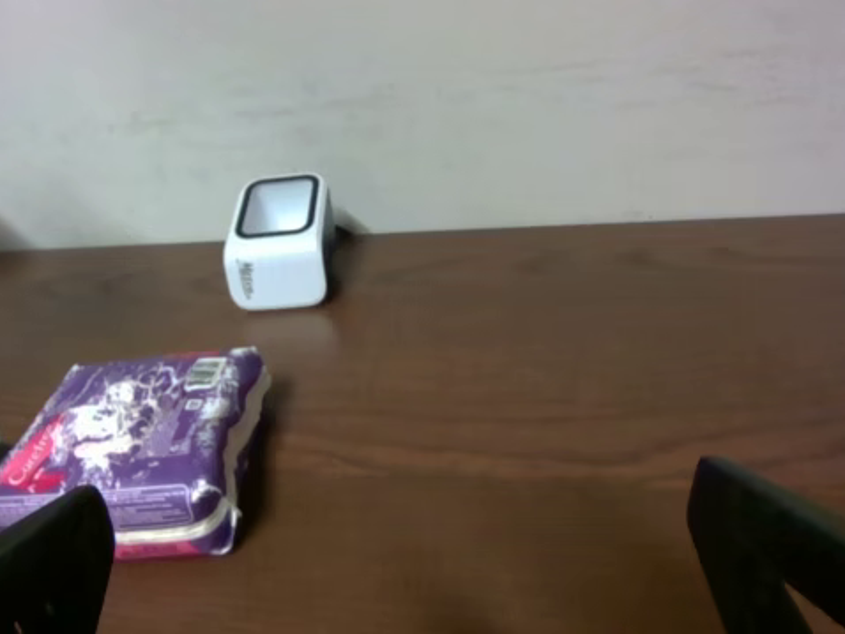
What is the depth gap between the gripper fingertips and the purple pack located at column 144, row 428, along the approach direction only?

17.6 centimetres

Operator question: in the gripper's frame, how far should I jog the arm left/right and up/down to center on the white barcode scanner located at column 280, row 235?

9.2 centimetres to the left; 7.3 centimetres down

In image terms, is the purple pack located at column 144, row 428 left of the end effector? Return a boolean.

True

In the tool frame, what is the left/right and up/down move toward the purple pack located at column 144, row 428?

12.7 centimetres to the left; 10.8 centimetres down

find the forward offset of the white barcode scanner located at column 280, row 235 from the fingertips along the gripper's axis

40.5 centimetres

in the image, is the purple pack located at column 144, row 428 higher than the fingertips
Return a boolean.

True

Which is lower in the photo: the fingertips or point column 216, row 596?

Point column 216, row 596

